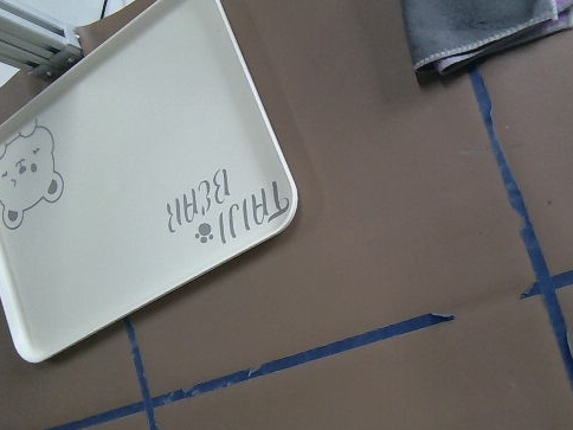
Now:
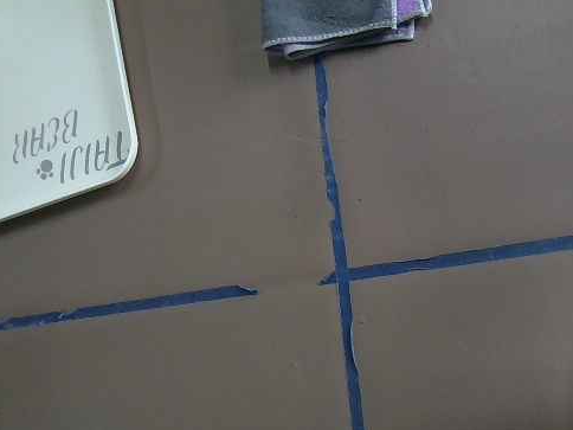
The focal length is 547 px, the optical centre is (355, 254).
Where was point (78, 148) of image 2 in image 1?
[234, 206]
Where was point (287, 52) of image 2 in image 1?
[441, 68]
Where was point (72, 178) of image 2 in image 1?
[234, 236]
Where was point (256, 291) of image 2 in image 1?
[453, 316]
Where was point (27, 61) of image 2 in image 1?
[165, 130]
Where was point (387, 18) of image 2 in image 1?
[547, 9]
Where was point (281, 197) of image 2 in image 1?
[459, 215]
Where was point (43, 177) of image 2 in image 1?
[203, 240]
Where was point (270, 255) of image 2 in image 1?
[460, 276]
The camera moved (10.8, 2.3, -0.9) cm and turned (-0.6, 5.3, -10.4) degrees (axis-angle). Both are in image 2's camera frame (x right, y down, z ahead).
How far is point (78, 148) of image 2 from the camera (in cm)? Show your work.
In image 1: (234, 206)
Lens distortion: small
Without the rotation = (234, 206) rotated by (0.6, -5.3, 10.4) degrees = (191, 173)
Disparity in x = 191 - 78 = 113 px
Pixels from centre = 191 - 355 = -164 px
Depth = (focal length * move right - pixels from centre * move ahead) / disparity = (547 * 10.8 - (-164) * (-0.9)) / 113 = (5907.6 - 147.6) / 113 = 5760 / 113 = 51.0 cm
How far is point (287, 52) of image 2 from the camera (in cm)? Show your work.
In image 1: (441, 68)
Lens distortion: small
Without the rotation = (441, 68) rotated by (0.6, -5.3, 10.4) degrees = (422, 78)
Disparity in x = 422 - 287 = 135 px
Pixels from centre = 422 - 355 = 67 px
Depth = (focal length * move right - pixels from centre * move ahead) / disparity = (547 * 10.8 - 67 * (-0.9)) / 135 = (5907.6 - (-60.3)) / 135 = 5967.9 / 135 = 44.2 cm
